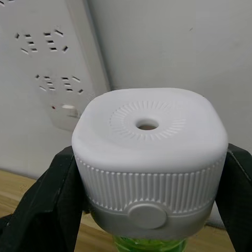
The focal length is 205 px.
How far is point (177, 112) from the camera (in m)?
0.085
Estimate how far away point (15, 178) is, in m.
0.463
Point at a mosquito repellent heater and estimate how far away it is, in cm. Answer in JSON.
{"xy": [148, 157], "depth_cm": 6.1}
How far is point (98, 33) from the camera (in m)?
0.199
